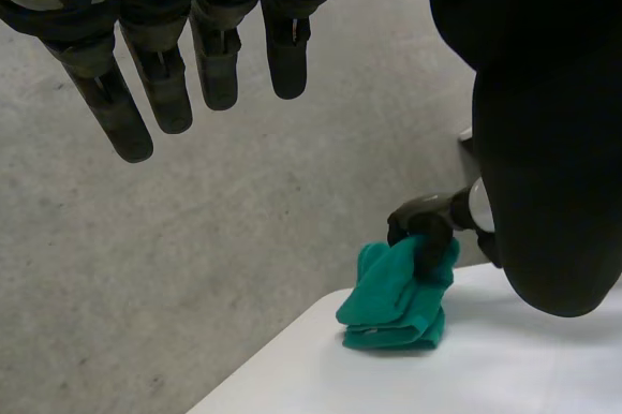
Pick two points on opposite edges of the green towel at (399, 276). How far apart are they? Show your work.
Real size ≈ 15.7 cm
Opposite edges: (385, 348), (407, 238)
Apparent size = sqrt((407 - 385)^2 + (348 - 238)^2) = 112 px
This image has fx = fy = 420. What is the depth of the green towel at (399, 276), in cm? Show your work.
Distance = focal length * real size / apparent size = 420 * 15.7 / 112 = 58.9 cm
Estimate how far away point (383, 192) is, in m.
1.222
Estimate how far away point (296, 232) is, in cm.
96.2
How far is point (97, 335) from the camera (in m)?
0.640
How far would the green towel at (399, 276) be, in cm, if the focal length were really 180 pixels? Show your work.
Distance = focal length * real size / apparent size = 180 * 15.7 / 112 = 25.2 cm
